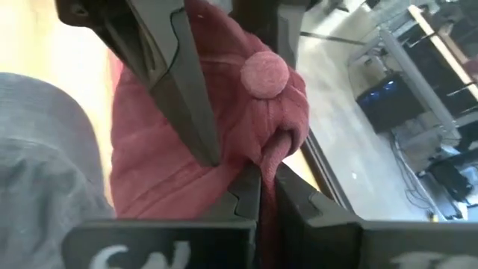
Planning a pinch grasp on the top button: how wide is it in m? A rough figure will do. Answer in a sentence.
I'd estimate 0.02 m.
